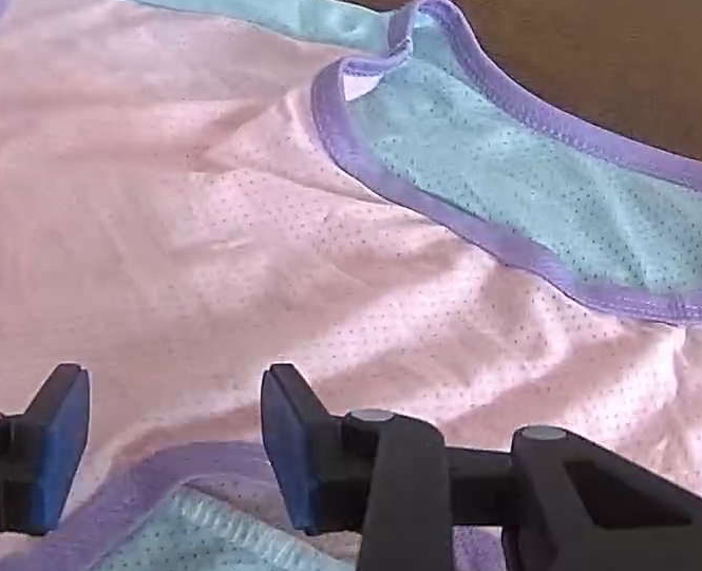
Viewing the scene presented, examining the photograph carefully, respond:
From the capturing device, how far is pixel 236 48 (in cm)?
26.9

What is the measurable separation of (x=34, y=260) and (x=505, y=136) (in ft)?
0.507

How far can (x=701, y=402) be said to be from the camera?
20.0 cm

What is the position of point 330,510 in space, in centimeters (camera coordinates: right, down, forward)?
(-0.2, 2.8, 9.7)

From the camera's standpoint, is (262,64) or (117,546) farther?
(262,64)

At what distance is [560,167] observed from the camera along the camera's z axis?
25.1 centimetres

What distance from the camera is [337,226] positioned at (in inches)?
8.85

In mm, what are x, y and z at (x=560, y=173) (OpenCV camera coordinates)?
(69, -34, 249)

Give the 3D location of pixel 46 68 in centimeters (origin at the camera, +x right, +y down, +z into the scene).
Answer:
(-10.6, -7.6, 25.5)

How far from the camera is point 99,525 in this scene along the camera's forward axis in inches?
6.59

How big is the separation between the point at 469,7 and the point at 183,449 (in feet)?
0.704

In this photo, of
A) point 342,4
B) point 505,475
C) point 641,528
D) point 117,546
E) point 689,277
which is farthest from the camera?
point 342,4

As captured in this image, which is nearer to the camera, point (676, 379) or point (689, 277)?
point (676, 379)

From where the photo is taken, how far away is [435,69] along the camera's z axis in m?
0.271

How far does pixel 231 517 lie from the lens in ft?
0.566

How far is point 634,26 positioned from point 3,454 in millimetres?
305

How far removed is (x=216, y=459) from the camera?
0.180 meters

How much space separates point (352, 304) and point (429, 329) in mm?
22

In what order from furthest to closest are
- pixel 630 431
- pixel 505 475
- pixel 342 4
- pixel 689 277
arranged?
1. pixel 342 4
2. pixel 689 277
3. pixel 630 431
4. pixel 505 475

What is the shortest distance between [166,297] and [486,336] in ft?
0.281

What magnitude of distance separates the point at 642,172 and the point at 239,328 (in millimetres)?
145

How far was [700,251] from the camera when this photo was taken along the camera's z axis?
0.759 ft
